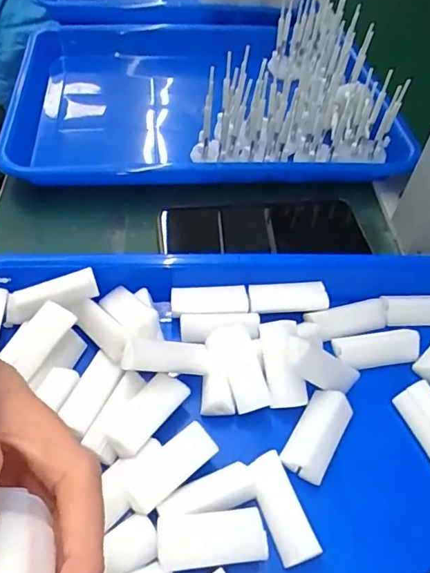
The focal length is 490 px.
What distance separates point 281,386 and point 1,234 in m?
0.229

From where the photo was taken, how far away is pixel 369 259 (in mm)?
308

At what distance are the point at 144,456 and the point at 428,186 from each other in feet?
0.808

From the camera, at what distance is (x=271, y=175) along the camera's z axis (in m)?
0.379

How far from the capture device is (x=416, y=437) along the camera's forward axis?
0.255 m

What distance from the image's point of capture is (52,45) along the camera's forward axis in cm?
48.6

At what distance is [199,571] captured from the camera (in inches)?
7.87

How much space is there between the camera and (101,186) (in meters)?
0.374

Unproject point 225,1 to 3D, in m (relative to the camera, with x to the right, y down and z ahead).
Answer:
(0.011, -0.333, 0.568)

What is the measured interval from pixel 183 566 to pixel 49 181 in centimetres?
28.0

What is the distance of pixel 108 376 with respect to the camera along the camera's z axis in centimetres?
25.4

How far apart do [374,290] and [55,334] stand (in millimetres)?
194

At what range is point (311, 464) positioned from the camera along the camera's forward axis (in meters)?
0.237

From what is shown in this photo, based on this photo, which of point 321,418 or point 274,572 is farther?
point 321,418

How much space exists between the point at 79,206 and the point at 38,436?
0.793ft

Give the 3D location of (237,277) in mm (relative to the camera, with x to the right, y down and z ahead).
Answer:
(13, -6, 298)

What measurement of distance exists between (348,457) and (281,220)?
0.253 m

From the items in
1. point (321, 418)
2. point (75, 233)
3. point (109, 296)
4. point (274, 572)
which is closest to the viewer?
point (274, 572)

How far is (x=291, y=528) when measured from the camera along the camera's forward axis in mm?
215

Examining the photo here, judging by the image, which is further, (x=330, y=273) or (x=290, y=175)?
(x=290, y=175)

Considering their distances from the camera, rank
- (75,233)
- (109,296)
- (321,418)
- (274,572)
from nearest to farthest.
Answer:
1. (274,572)
2. (321,418)
3. (109,296)
4. (75,233)

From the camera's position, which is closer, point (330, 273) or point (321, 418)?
point (321, 418)

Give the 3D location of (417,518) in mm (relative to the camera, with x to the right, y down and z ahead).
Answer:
(95, 109, 236)
